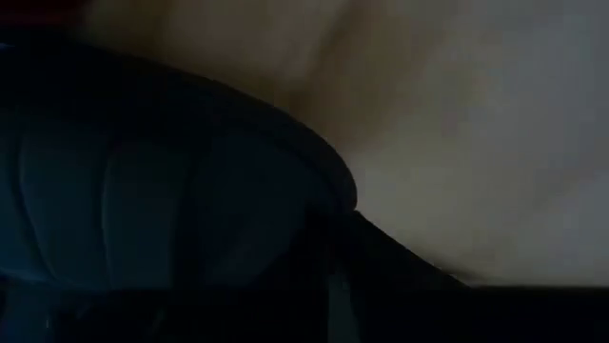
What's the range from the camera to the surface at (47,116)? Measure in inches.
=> 5 in
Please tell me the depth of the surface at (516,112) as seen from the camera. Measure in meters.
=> 0.14 m
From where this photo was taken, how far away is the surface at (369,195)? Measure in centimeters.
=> 16 cm
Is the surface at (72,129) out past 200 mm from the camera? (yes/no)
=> No
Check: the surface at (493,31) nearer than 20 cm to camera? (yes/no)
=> Yes
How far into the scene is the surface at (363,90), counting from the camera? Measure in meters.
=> 0.14 m
